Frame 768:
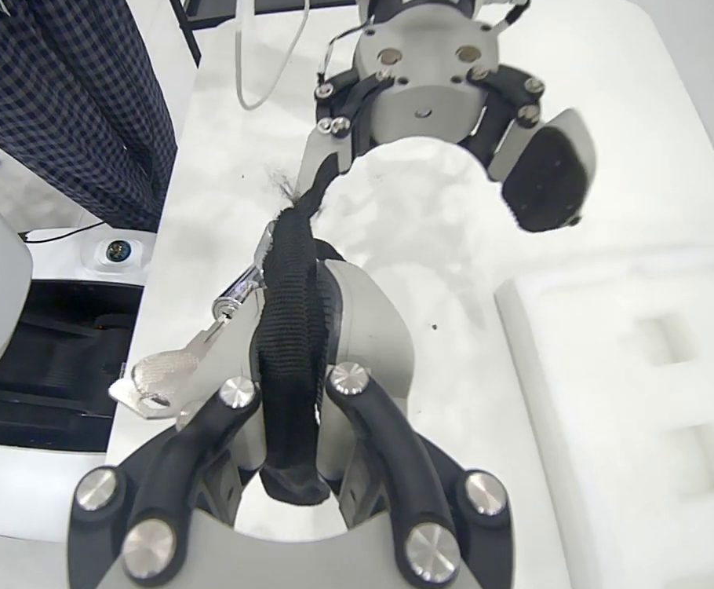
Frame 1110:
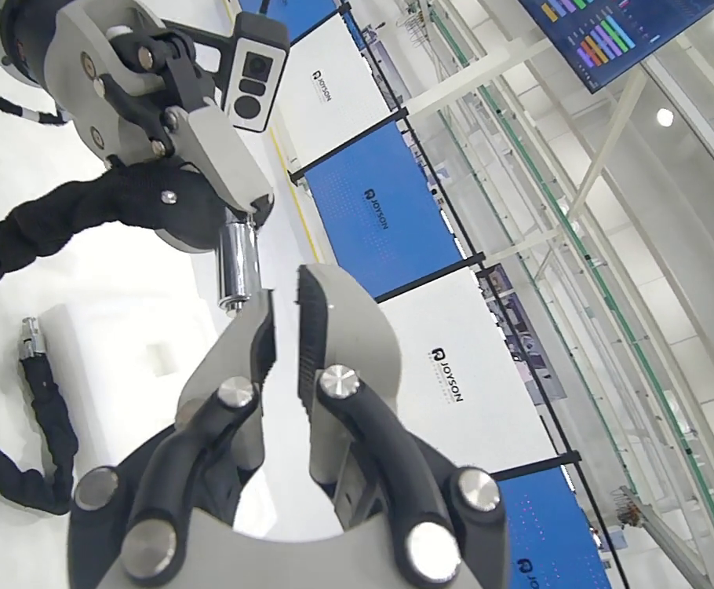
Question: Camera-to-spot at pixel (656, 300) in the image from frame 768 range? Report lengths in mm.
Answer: 326

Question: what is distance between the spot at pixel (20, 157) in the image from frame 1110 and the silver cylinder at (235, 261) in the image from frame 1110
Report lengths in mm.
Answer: 390

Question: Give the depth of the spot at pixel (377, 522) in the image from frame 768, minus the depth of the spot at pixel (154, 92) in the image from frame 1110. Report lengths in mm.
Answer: -88

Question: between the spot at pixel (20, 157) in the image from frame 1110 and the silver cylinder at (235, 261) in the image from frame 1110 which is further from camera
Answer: spot at pixel (20, 157) in the image from frame 1110

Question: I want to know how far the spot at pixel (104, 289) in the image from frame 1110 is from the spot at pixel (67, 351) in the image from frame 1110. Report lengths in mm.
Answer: 114

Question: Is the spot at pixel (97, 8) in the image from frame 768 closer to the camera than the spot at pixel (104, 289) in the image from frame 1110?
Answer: no

